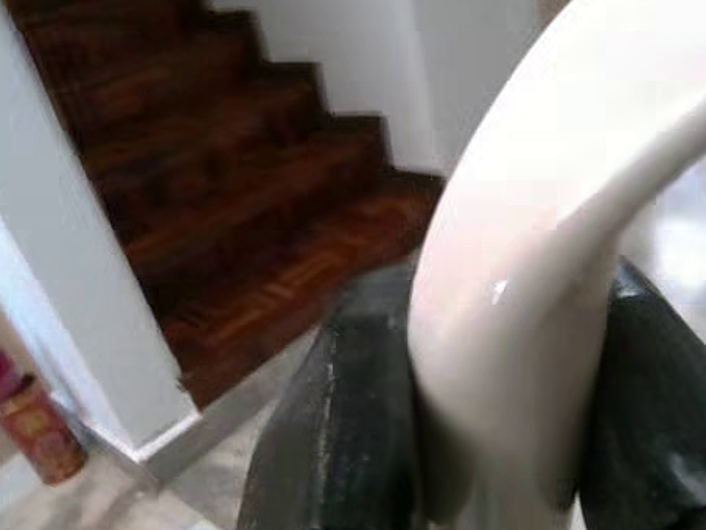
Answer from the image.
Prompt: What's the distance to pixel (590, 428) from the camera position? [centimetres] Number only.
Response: 6.5

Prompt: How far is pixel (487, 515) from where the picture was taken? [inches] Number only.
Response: 2.8

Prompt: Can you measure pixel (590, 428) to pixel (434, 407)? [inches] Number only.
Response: 0.7

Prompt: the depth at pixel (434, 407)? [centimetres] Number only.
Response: 6.4

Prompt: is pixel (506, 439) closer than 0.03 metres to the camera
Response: No

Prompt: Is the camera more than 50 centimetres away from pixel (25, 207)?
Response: Yes

